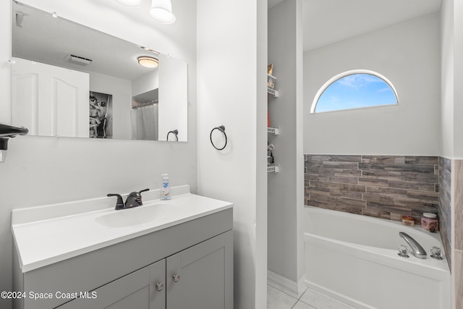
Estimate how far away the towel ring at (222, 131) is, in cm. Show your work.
Edge pixels: (219, 125), (219, 150)
Physical span: about 18.5 cm
Apparent span = 150 - 125 = 25 px
Focal length: about 200 px
Distance = focal length * physical span / apparent span = 200 * 18.5 / 25 = 148.0 cm
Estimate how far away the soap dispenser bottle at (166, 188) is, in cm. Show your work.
Edge pixels: (165, 173), (165, 200)
Physical span: about 18.7 cm
Apparent span = 200 - 173 = 27 px
Distance = focal length * physical span / apparent span = 200 * 18.7 / 27 = 138.5 cm
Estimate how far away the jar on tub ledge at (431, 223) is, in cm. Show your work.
Edge pixels: (429, 212), (430, 231)
Physical span: about 20.3 cm
Apparent span = sqrt((430 - 429)^2 + (231 - 212)^2) = 19 px
Distance = focal length * physical span / apparent span = 200 * 20.3 / 19 = 213.7 cm
